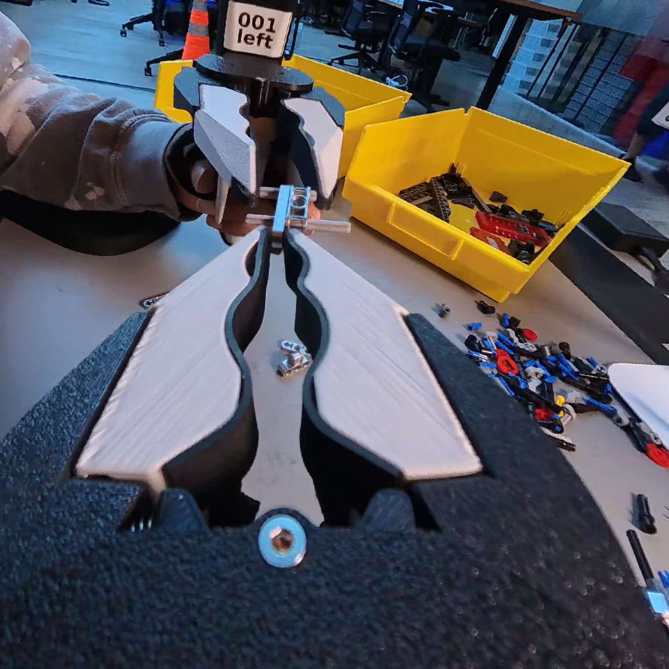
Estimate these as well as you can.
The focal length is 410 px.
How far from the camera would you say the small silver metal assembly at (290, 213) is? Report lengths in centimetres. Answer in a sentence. The z-distance from the camera to the small silver metal assembly at (290, 213) is 14.7 cm.
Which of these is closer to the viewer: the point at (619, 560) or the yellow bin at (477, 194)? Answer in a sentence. Looking at the point at (619, 560) and the yellow bin at (477, 194), what sits nearer the lens is the point at (619, 560).
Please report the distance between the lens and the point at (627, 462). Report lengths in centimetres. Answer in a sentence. The point at (627, 462) appears at a camera distance of 32.2 cm.
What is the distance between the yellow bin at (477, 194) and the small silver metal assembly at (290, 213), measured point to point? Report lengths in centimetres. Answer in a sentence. The small silver metal assembly at (290, 213) lies at a distance from the yellow bin at (477, 194) of about 51.3 cm.
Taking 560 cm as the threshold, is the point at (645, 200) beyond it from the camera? nope
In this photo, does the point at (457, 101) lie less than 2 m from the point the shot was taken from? nope
